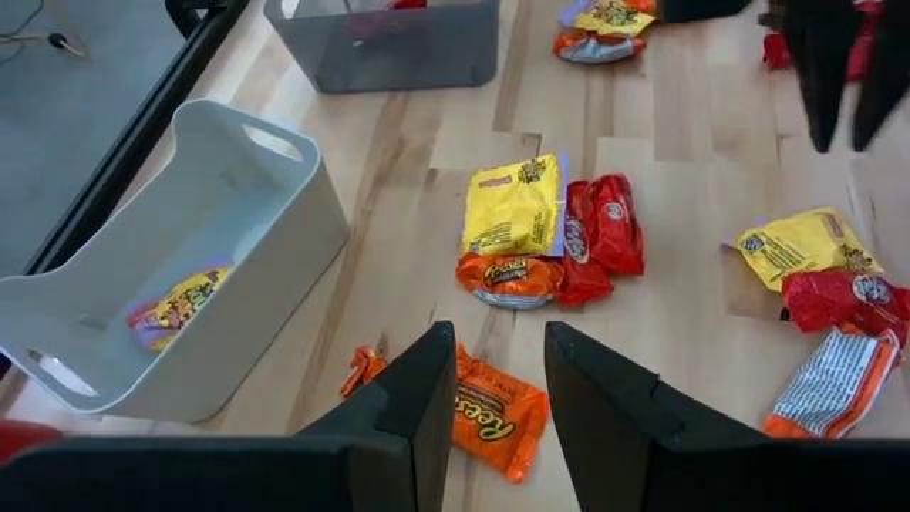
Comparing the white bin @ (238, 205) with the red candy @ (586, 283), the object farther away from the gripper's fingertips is the white bin.
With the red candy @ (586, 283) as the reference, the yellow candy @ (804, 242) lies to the right in the picture.
